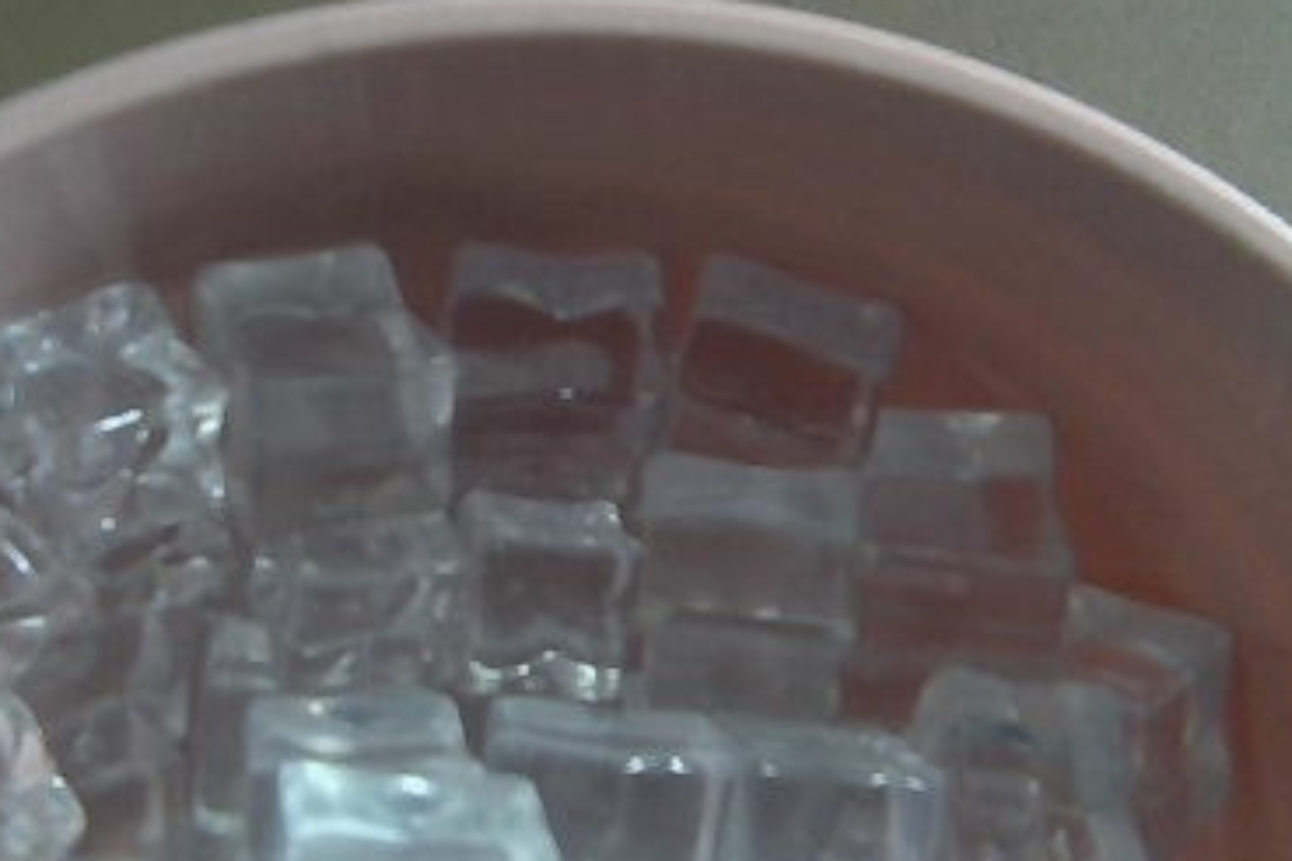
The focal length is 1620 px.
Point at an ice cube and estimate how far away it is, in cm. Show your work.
Pixel: (554, 330)
Opposite edges: (545, 494), (557, 256)
Apparent size = √((557 − 545)² + (494 − 256)²) = 238 px
Physical size ≈ 2.6 cm
Distance = focal length × physical size ÷ apparent size = 1620 × 2.6 ÷ 238 = 17.7 cm
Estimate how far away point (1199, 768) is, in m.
0.183
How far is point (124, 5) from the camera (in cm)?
21.4
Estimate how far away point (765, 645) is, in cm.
17.0
